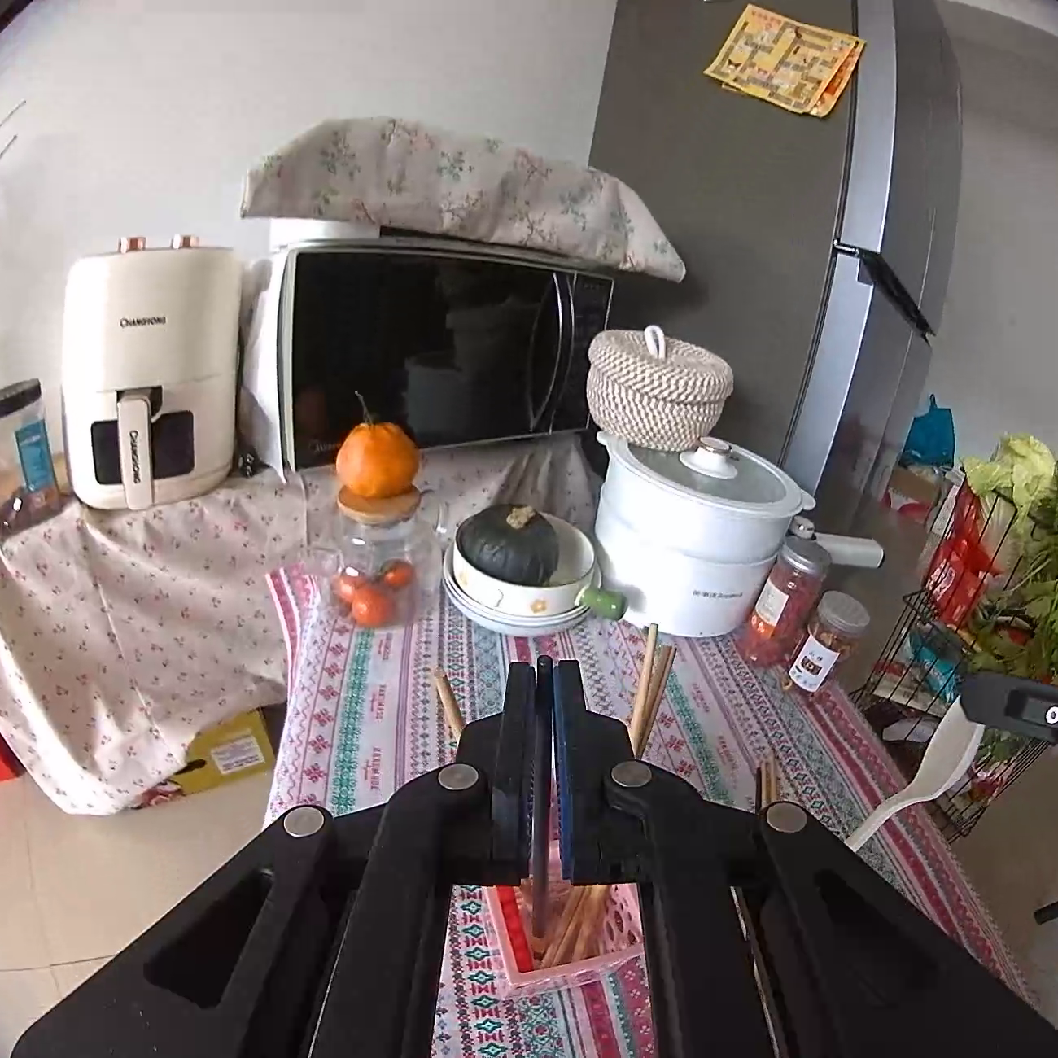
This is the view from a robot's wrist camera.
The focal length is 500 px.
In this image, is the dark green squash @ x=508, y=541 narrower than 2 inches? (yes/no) No.
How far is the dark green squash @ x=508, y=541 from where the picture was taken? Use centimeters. 50.2
